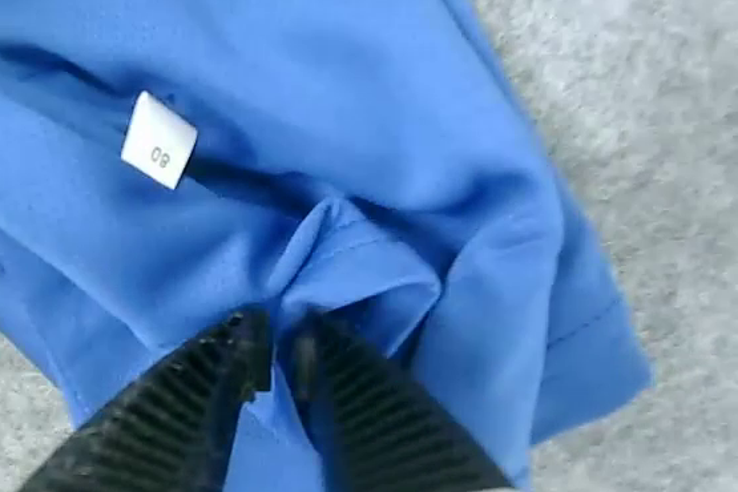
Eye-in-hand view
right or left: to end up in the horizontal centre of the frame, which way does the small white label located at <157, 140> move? Right
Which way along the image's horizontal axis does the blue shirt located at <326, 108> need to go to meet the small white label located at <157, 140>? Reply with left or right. Left
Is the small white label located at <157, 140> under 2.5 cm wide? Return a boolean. True
